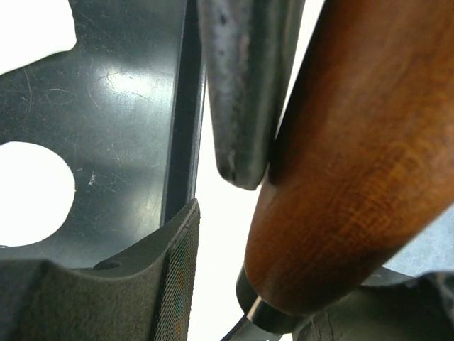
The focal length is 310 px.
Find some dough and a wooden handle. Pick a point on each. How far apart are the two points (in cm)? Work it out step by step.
Dough: at (10, 184), depth ≈ 18.6 cm
Wooden handle: at (413, 104), depth ≈ 5.0 cm
Offset across the image ≈ 17.2 cm
Depth offset = 18.6 - 5.0 = 13.6 cm
Distance = sqrt(offset across the image^2 + depth offset^2) = sqrt(17.2^2 + 13.6^2) = 21.9 cm
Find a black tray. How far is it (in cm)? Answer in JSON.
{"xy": [103, 102], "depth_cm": 21.6}
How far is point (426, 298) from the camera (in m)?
0.034
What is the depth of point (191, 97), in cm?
23.9
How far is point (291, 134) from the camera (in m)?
0.067
